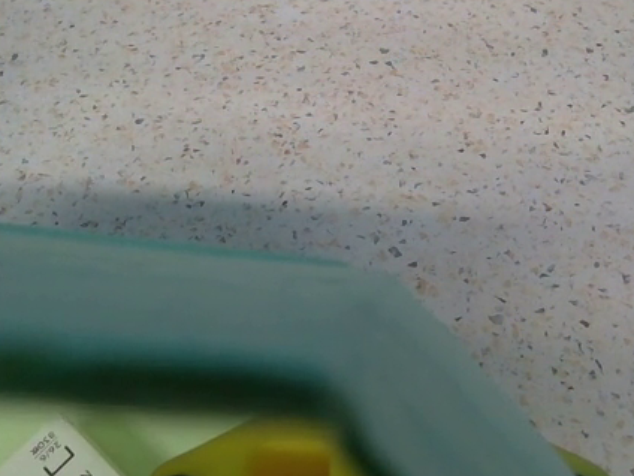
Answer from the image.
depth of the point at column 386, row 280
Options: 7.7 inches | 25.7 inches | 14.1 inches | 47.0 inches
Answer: 7.7 inches
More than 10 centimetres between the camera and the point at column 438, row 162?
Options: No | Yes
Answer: Yes
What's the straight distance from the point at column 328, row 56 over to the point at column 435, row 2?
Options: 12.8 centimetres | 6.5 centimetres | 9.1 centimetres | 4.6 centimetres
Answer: 6.5 centimetres
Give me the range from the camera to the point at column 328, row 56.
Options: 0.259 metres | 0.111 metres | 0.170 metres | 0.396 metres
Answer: 0.259 metres
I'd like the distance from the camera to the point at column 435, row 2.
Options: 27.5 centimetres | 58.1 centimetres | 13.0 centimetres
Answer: 27.5 centimetres
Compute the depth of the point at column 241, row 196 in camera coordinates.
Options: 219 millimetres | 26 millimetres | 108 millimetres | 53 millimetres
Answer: 219 millimetres
